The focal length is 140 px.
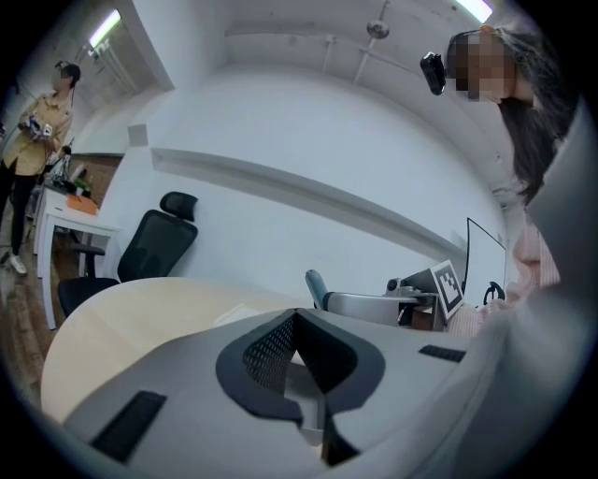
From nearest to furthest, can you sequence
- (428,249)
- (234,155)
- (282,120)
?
1. (234,155)
2. (282,120)
3. (428,249)

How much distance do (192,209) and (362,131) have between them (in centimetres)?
149.2

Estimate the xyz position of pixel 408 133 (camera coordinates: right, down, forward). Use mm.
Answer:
(1205, -1134, 1086)

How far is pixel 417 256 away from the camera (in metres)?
1.020

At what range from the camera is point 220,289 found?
0.638 meters

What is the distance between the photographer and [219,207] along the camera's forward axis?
967mm

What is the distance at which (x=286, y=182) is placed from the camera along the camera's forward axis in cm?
100.5

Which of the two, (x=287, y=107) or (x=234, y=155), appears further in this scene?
(x=287, y=107)

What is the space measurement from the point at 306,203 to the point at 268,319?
0.977m

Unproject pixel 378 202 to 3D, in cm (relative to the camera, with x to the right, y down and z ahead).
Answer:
(55.4, -23.9, 87.4)

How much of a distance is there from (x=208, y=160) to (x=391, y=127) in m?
1.734

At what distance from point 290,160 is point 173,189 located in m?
1.048

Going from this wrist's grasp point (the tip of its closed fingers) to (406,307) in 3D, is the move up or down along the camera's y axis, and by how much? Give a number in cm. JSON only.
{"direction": "down", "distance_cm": 2.1}

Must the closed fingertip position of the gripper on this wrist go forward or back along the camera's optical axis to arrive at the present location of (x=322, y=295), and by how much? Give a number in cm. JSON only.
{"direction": "forward", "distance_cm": 3.2}

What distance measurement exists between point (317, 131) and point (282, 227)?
799 mm

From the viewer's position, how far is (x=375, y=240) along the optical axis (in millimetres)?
1010

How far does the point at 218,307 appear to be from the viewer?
17.68 inches

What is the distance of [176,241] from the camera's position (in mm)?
777

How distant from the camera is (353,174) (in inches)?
35.05

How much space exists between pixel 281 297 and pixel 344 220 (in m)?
0.700

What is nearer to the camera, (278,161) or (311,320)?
(311,320)

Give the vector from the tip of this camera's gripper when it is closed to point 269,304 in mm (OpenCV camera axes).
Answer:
(-150, 282, 547)

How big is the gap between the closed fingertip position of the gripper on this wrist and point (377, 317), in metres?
0.075

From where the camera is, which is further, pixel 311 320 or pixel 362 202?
pixel 362 202

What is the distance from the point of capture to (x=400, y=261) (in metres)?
1.002

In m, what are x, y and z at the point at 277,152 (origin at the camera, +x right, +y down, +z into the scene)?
(-0.137, -0.579, 0.878)

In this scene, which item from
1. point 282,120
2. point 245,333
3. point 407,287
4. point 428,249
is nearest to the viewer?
point 245,333
